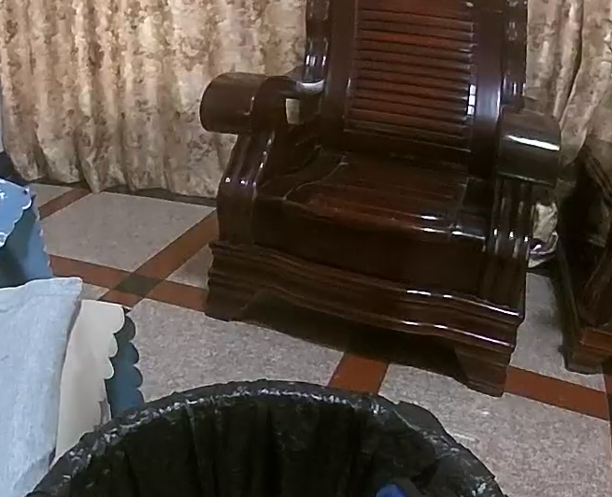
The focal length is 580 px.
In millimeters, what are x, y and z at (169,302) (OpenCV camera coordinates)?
(-384, 151, 1579)

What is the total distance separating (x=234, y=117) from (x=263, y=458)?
99.3cm

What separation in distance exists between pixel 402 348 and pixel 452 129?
683 millimetres

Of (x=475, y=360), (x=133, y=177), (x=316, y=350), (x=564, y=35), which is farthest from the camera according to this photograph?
(x=133, y=177)

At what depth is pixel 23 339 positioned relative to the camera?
485mm

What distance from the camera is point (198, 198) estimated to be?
2.347 metres

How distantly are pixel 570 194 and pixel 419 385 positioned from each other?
93.0 centimetres

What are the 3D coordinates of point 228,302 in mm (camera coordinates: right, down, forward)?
(-203, 141, 1492)

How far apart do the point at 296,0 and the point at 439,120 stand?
0.666 metres

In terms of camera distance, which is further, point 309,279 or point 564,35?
point 564,35

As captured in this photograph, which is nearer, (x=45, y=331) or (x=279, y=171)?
(x=45, y=331)

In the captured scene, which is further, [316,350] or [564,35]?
[564,35]

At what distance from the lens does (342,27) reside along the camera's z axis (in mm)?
1728

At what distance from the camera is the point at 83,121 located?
2303mm

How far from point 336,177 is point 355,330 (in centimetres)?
39.8

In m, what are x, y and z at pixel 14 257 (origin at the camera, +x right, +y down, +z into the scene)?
(-0.604, 0.009, 1.089)

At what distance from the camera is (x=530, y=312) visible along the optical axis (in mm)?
1644

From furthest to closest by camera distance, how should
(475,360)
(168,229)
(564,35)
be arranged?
(168,229) → (564,35) → (475,360)

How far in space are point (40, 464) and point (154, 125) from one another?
2064mm

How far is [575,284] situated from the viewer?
1.534 m

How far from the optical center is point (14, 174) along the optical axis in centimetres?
253.1

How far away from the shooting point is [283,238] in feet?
4.513

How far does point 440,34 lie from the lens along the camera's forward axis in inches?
65.26
